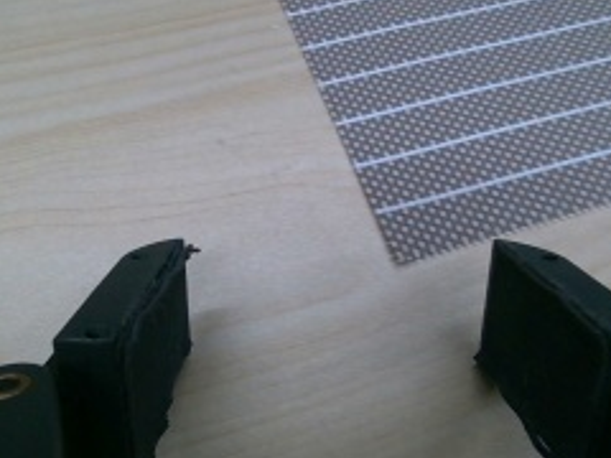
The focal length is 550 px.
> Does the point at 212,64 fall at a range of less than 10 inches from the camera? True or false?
true
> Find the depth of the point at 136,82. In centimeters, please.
13.9
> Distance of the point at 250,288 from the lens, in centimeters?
11.3
